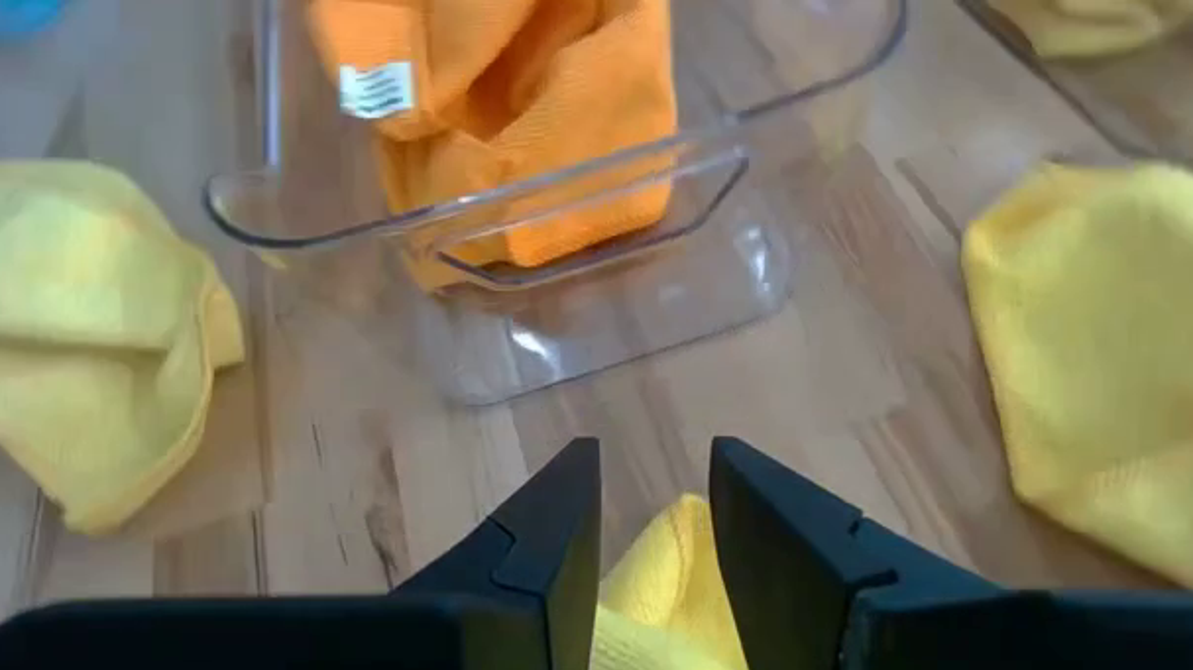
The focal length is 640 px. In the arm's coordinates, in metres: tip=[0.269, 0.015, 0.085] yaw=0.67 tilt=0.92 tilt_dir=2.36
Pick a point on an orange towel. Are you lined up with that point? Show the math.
Orange towel: pixel (576, 89)
Where the gripper would land if it went straight down: (679, 570)
Offset right in the image: about -0.021 m
Offset up in the image: about 0.148 m
Image right, in the arm's axes = (cos(yaw), sin(yaw)) = (cos(0.67), sin(0.67)) = (0.784, 0.621)
Image up, in the arm's axes = (-sin(yaw), cos(yaw)) = (-0.621, 0.784)
Move = offset right * image right + offset up * image up = -0.021 * (0.784, 0.621) + 0.148 * (-0.621, 0.784) = (-0.108, 0.103) m
Goal = tip + move = (0.269, 0.015) + (-0.108, 0.103) = (0.161, 0.118) m
Length of the move = sqrt((-0.108)^2 + 0.103^2) = 0.149 m
Lined up (within 0.02 m)? 0.149 >= 0.02, so no
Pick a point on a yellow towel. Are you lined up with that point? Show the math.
Yellow towel: pixel (101, 313)
Where the gripper would land if it went straight down: (679, 570)
Offset right in the image: about -0.209 m
Offset up in the image: about 0.097 m
Image right, in the arm's axes = (cos(yaw), sin(yaw)) = (cos(0.67), sin(0.67)) = (0.784, 0.621)
Image up, in the arm's axes = (-sin(yaw), cos(yaw)) = (-0.621, 0.784)
Move = offset right * image right + offset up * image up = -0.209 * (0.784, 0.621) + 0.097 * (-0.621, 0.784) = (-0.224, -0.054) m
Goal = tip + move = (0.269, 0.015) + (-0.224, -0.054) = (0.045, -0.039) m
Length of the move = sqrt((-0.224)^2 + (-0.054)^2) = 0.230 m
Lined up (within 0.02 m)? 0.230 >= 0.02, so no
